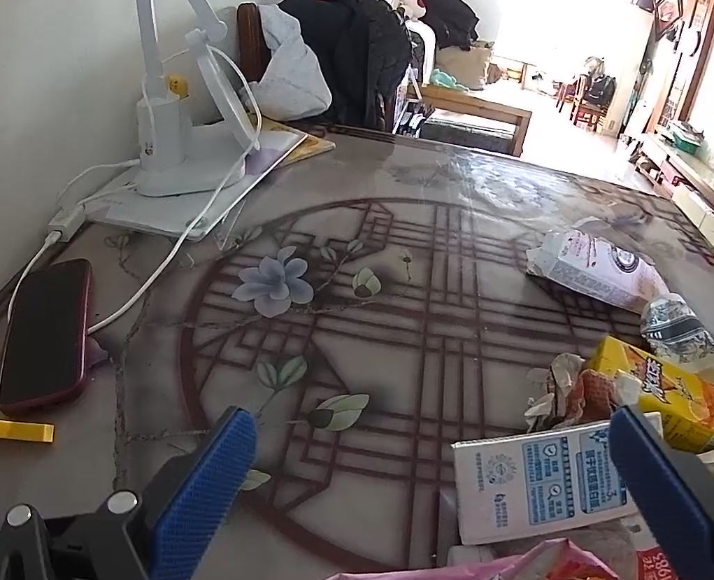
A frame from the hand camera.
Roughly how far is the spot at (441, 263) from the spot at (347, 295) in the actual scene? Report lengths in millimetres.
Estimated: 106 mm.
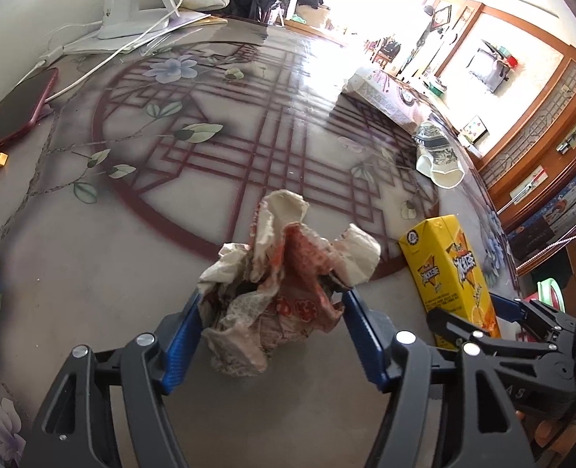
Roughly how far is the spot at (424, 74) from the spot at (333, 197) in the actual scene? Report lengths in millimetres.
Estimated: 4450 mm.
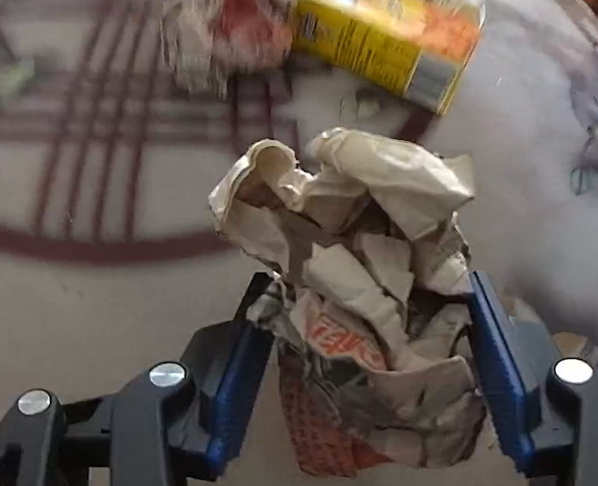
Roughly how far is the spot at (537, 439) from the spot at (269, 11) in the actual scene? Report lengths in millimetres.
Estimated: 227 mm.
